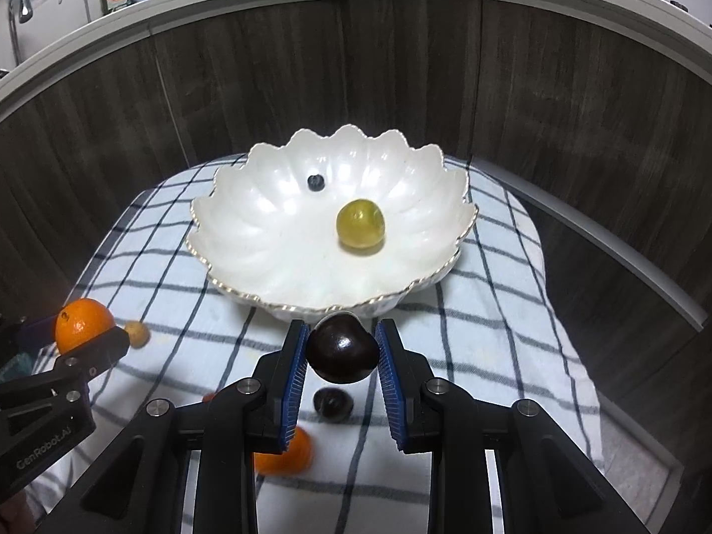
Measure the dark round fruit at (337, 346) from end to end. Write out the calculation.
Real size ≈ 2.8 cm
Edges: (317, 323), (365, 378)
Size in pixels = sqrt((365 - 317)^2 + (378 - 323)^2) = 73 px
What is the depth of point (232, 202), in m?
0.344
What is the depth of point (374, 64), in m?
0.621
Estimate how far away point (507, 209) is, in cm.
34.9
